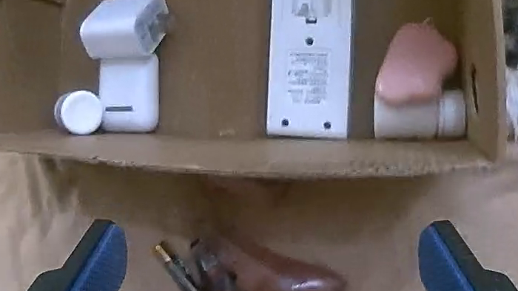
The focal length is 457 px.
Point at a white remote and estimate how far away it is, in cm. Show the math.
Location: (313, 33)
Edges: (270, 27), (352, 29)
Apparent span = √((352 − 270)² + (29 − 27)²) = 82 px
True span ≈ 4.4 cm
Distance = focal length × true span ÷ apparent span = 457 × 4.4 ÷ 82 = 24.5 cm
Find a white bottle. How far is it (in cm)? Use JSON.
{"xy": [408, 120], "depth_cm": 22.1}
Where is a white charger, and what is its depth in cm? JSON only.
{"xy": [124, 48], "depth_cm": 26.1}
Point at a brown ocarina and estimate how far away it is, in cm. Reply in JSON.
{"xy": [272, 283], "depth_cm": 23.0}
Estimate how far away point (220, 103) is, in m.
0.273
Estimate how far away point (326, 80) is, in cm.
23.8
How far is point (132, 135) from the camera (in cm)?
27.0
